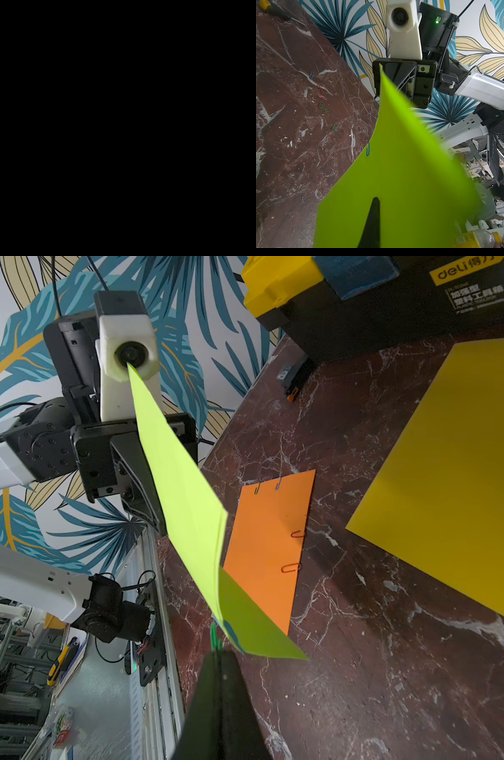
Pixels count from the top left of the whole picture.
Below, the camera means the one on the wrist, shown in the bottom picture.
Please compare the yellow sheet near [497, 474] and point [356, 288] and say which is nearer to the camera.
The yellow sheet near [497, 474] is in front.
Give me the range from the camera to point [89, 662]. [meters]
Somewhere near 0.699 m.
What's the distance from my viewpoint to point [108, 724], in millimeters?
Approximately 518 mm.
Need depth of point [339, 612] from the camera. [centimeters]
29.9 cm or so.
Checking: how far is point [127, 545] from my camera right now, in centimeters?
81.3 cm, roughly.
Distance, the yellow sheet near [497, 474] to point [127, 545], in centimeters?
About 81.1 cm, straight-line.
